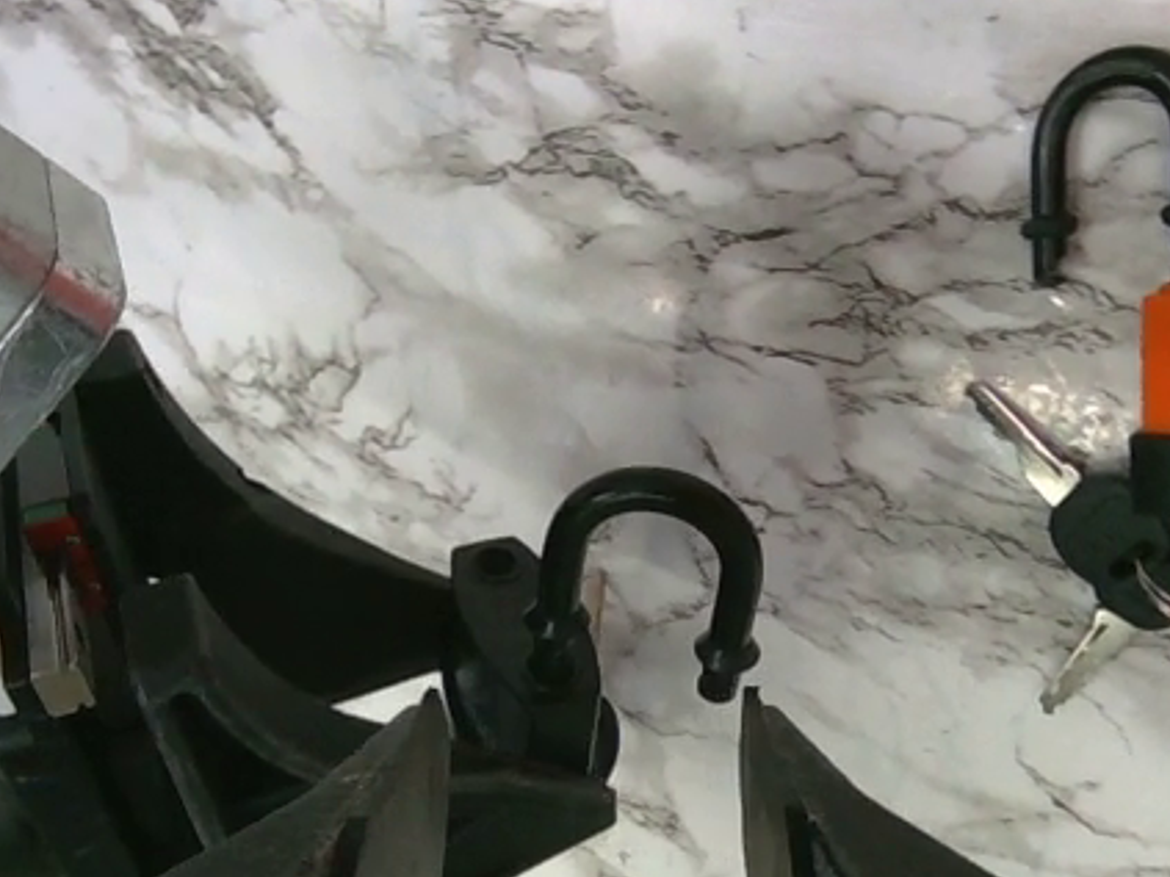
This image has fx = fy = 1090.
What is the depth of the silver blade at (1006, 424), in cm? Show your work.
Actual span ≈ 3.1 cm
Opposite edges: (968, 386), (1072, 490)
Span in the image = √((1072 - 968)² + (490 - 386)²) = 147 px
Distance = focal length · actual span / span in the image = 1090 · 3.1 / 147 = 23.0 cm
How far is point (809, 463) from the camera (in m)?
0.27
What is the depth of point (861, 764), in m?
0.30
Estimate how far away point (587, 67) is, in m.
0.26
